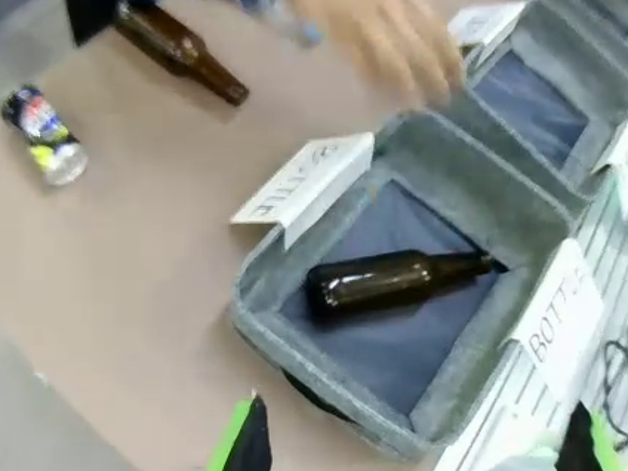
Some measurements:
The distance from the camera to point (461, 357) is 50.6 centimeters.
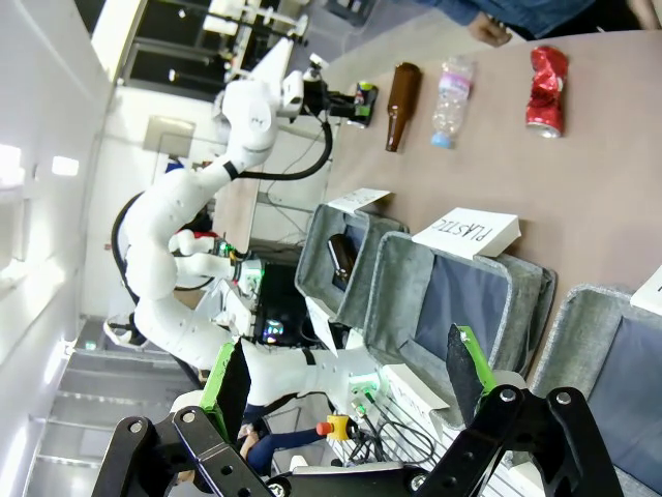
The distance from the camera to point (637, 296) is 25.4 centimeters.
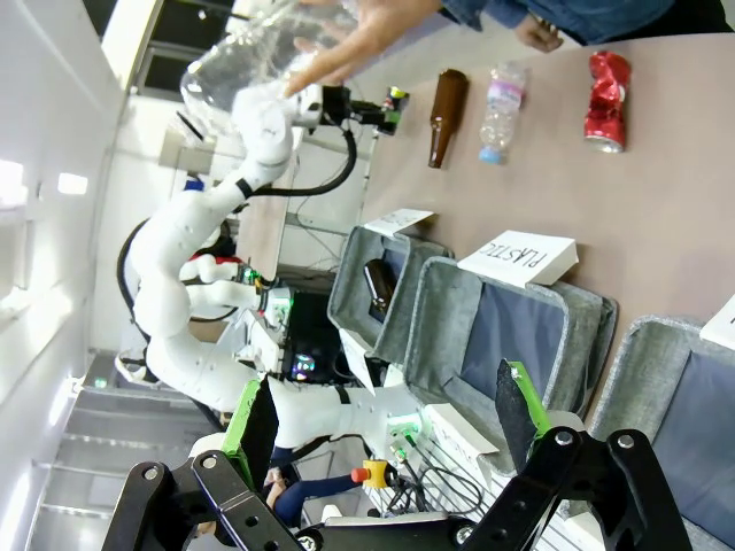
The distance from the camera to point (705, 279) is 33.1 centimeters.
